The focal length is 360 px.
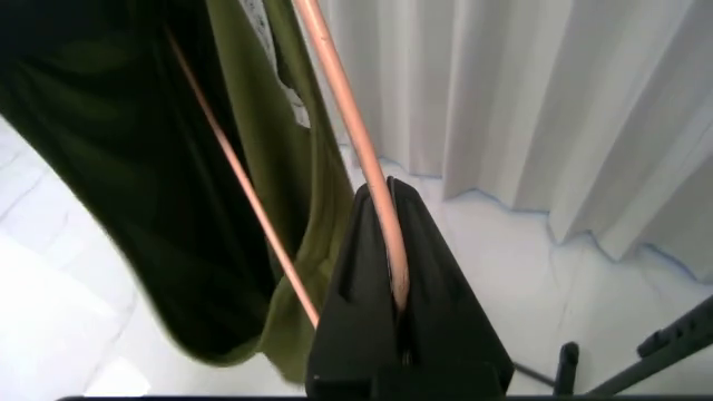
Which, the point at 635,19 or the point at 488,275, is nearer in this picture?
the point at 635,19

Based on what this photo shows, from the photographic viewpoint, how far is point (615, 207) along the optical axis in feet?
3.516

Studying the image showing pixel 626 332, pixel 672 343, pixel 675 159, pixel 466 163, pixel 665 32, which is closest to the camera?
pixel 672 343

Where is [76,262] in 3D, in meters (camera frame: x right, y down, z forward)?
(-1.093, 0.246, 1.398)

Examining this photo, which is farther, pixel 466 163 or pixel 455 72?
pixel 466 163

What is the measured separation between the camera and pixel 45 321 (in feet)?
4.029

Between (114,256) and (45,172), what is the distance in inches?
31.78

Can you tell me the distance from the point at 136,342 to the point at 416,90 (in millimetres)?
1229

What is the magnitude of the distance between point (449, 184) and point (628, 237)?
57.0 cm

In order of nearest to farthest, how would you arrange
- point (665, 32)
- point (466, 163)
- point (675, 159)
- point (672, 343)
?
point (672, 343), point (665, 32), point (675, 159), point (466, 163)

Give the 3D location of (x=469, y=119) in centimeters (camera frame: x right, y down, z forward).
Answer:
(36.6, -25.5, 114.7)

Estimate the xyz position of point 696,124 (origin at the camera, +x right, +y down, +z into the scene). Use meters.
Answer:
(0.786, -0.174, 0.819)

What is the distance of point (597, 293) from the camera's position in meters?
1.103

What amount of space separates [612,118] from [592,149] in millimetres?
112

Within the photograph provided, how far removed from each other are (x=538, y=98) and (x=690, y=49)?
0.313m

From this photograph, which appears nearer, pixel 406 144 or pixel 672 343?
pixel 672 343

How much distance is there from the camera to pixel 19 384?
108.9cm

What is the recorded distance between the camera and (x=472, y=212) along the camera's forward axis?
134.9 centimetres

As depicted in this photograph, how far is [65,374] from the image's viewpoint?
43.20 inches

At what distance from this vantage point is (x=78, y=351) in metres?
1.148

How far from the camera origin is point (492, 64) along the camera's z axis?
3.293ft

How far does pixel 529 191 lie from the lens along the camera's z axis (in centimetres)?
123.2

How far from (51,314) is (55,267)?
22.0cm
